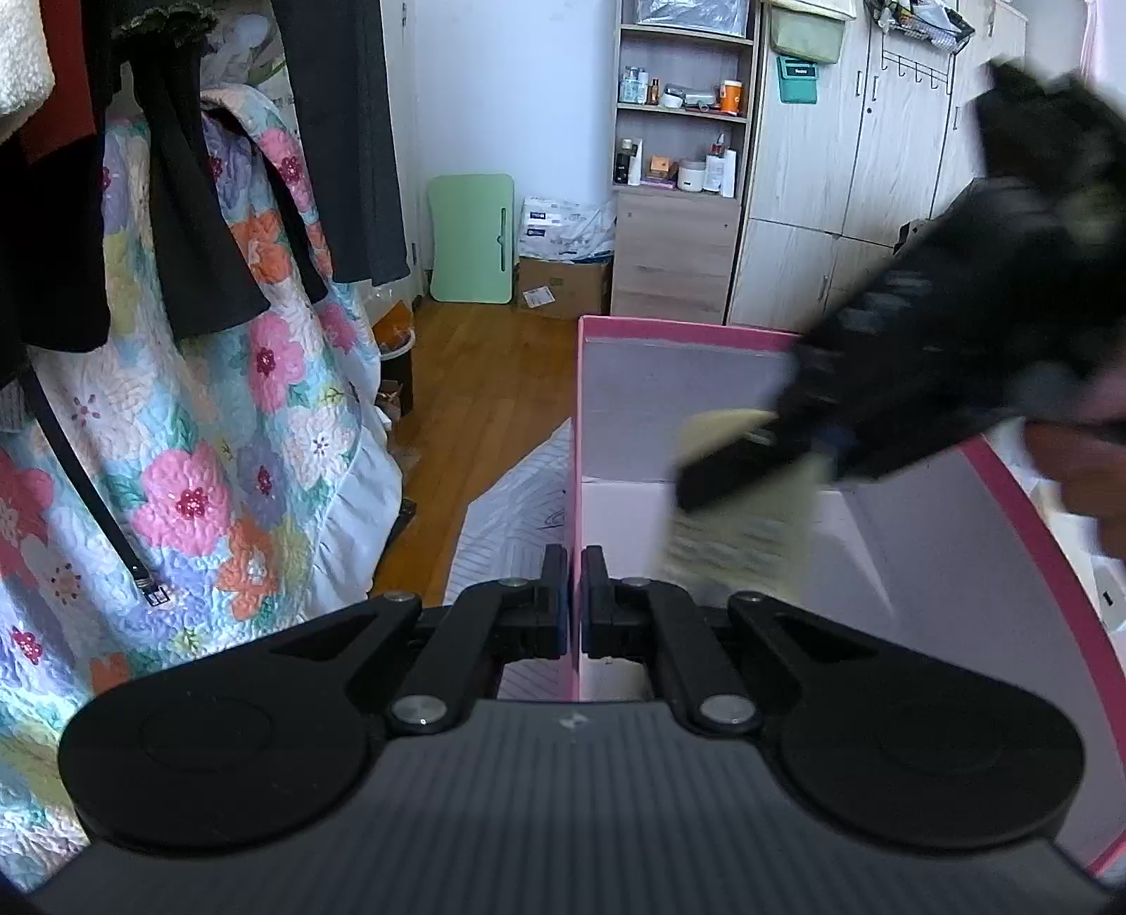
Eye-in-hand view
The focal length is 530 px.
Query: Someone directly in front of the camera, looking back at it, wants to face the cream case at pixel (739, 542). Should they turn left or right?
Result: left
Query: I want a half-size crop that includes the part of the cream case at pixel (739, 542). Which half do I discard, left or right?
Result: left
